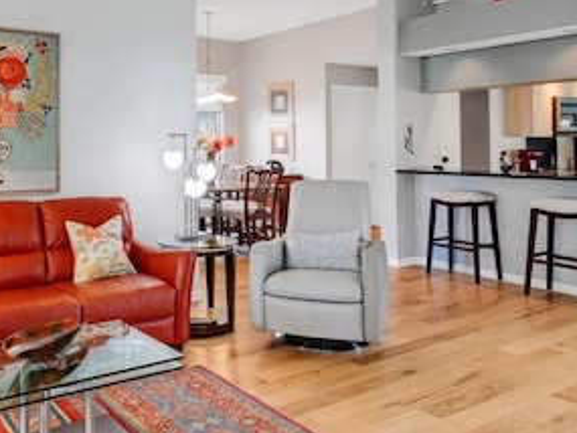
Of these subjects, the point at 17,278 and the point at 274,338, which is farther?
the point at 274,338

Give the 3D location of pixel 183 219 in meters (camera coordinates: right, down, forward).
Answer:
(-0.83, 0.02, 4.59)

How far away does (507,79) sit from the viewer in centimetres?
582

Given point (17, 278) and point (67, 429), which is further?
point (17, 278)

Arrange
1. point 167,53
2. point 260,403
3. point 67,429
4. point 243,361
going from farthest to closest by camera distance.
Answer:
point 167,53, point 243,361, point 260,403, point 67,429

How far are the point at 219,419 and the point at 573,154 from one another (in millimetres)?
4108

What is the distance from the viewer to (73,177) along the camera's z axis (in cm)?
396

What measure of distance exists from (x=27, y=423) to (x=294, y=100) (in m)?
6.52

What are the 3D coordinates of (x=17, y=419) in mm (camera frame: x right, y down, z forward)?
(-1230, 918, 2635)

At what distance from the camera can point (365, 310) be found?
3.65 m

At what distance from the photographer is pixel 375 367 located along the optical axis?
3.56 metres

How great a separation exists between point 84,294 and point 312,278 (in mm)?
1370

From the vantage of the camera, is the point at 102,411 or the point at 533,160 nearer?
the point at 102,411

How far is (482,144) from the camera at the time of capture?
6178mm

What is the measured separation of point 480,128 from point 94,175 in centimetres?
387

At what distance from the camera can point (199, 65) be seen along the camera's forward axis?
8332 mm

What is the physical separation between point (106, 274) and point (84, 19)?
5.97ft

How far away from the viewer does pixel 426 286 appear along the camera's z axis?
5532 millimetres

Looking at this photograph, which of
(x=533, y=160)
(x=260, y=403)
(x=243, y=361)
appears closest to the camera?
(x=260, y=403)

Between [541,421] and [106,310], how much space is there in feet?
6.89

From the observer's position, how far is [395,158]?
6168 mm

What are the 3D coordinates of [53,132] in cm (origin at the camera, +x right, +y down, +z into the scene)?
(-160, -56, 379)

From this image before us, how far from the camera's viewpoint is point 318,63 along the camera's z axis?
785 centimetres
